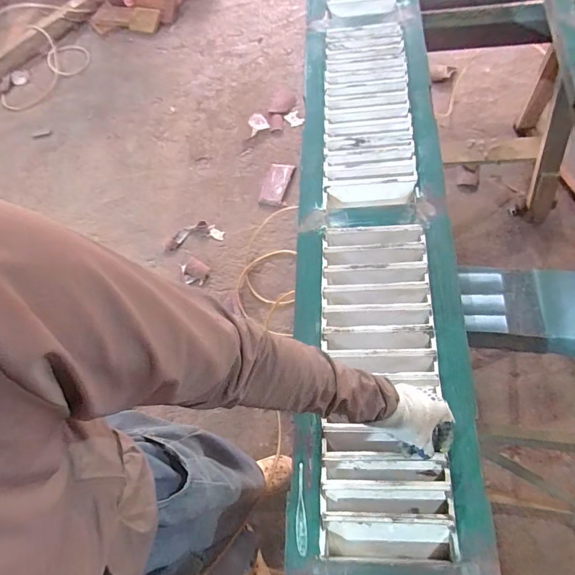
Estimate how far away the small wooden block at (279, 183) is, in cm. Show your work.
Edge pixels: (283, 164), (268, 207)
Physical size ≈ 19.5 cm
Size in pixels = sqrt((283 - 268)^2 + (207 - 164)^2) = 46 px
Focal length ≈ 410 px
Depth = focal length * physical size / size in pixels = 410 * 19.5 / 46 = 173.8 cm
